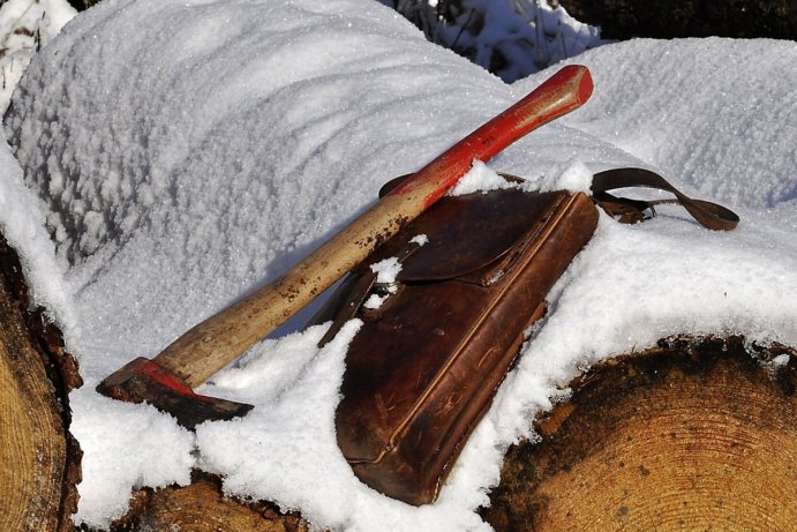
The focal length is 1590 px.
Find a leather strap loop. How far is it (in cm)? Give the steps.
Pixel: (659, 182)
Edge pixels: (593, 178), (738, 220)
Apparent size = √((738 − 593)² + (220 − 178)²) = 151 px
Actual size ≈ 17.8 cm
Distance from the camera = focal length × actual size / apparent size = 1590 × 17.8 / 151 = 187.4 cm
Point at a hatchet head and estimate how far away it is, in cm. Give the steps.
Pixel: (167, 394)
Edge pixels: (108, 375), (245, 414)
Apparent size = √((245 − 108)² + (414 − 375)²) = 142 px
Actual size ≈ 14.5 cm
Distance from the camera = focal length × actual size / apparent size = 1590 × 14.5 / 142 = 162.4 cm
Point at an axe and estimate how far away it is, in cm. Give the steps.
Pixel: (325, 266)
Edge pixels: (128, 401), (585, 68)
Apparent size = √((585 − 128)² + (401 − 68)²) = 565 px
Actual size ≈ 64.0 cm
Distance from the camera = focal length × actual size / apparent size = 1590 × 64.0 / 565 = 180.1 cm
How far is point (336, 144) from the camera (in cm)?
231.8
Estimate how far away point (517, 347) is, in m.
1.669
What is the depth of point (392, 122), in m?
2.345
